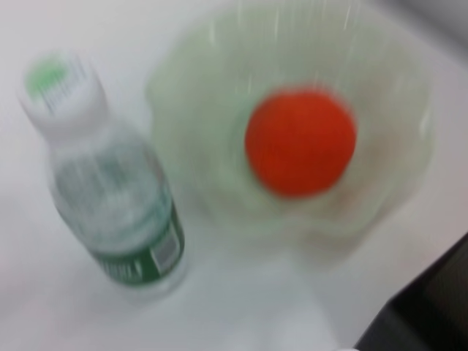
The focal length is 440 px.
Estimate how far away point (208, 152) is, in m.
0.369
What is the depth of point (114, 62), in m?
0.437
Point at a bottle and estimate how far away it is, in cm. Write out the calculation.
Pixel: (117, 197)
Opposite edges: (49, 188), (153, 151)
Apparent size = sqrt((153 - 49)**2 + (188 - 151)**2) = 110 px
Actual size ~ 5.5 cm
Depth = focal length * actual size / apparent size = 440 * 5.5 / 110 = 22.0 cm
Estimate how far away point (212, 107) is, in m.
0.385
